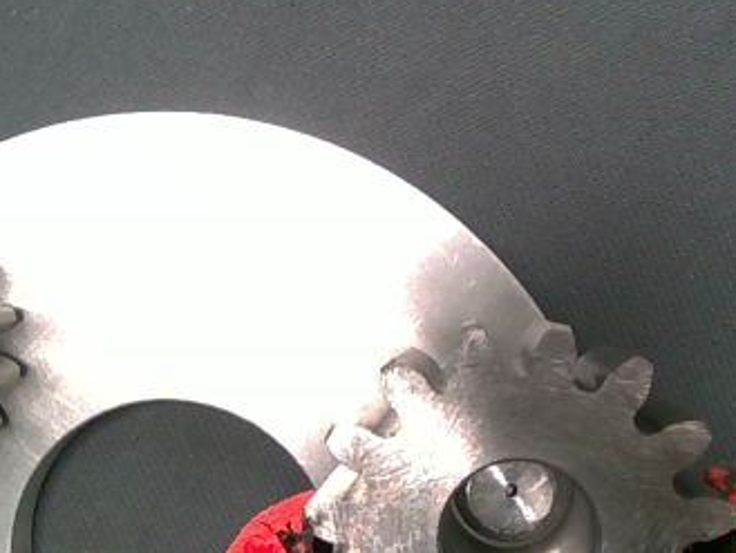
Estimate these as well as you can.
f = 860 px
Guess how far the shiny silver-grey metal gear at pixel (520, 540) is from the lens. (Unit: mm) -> 89 mm
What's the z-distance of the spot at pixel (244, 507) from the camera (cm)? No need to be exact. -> 14 cm
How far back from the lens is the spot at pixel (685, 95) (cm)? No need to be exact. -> 13 cm
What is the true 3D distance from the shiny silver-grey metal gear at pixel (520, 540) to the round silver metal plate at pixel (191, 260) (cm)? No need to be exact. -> 7 cm
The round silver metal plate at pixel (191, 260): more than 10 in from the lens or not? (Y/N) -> N
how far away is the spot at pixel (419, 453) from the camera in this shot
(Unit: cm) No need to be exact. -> 8 cm
